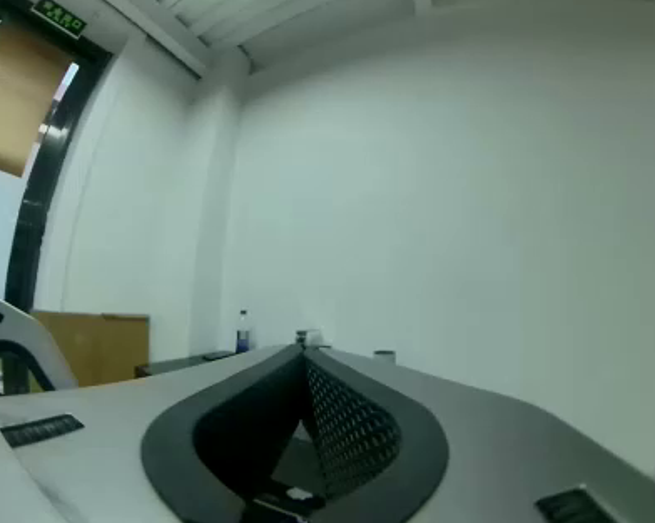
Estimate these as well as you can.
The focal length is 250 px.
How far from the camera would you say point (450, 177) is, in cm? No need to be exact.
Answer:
111 centimetres.
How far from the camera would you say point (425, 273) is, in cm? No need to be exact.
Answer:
112 centimetres.
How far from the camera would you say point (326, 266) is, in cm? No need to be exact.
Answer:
130 centimetres.
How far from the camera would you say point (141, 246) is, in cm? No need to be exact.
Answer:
143 centimetres.
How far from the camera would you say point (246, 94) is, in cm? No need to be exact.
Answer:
177 centimetres.
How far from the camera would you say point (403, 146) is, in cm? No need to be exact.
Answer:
122 centimetres.
